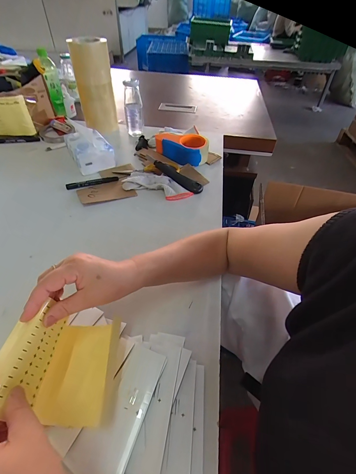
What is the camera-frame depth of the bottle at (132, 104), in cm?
81.9
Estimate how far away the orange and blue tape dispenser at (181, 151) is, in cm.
73.9
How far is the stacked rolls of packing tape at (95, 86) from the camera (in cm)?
79.8
